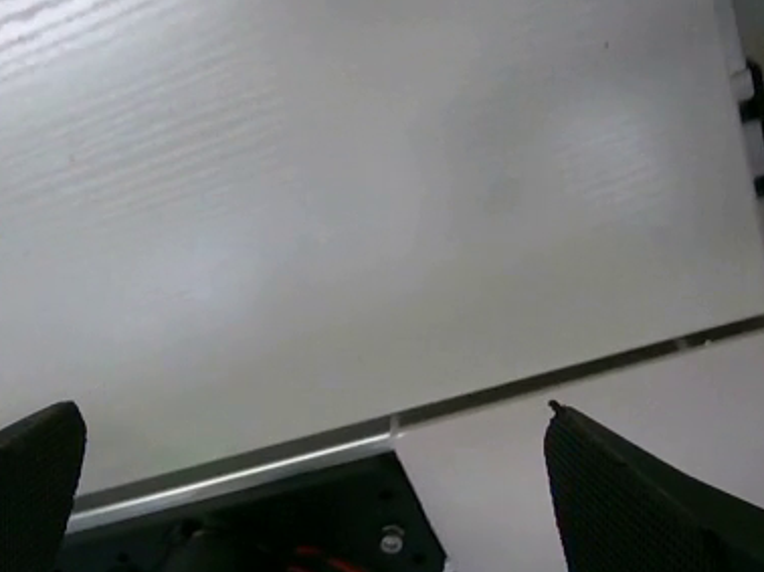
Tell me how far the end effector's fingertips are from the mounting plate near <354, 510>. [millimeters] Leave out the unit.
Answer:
220
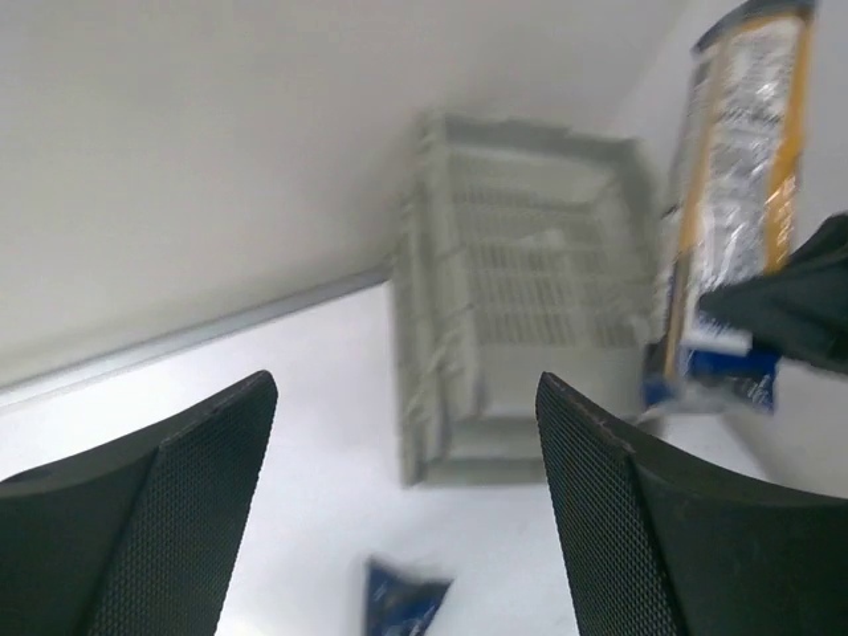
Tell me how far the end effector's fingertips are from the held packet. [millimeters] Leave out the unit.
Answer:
269
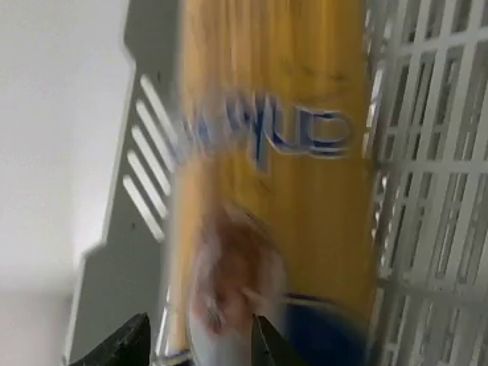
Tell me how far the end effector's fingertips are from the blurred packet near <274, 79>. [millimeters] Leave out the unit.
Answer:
92
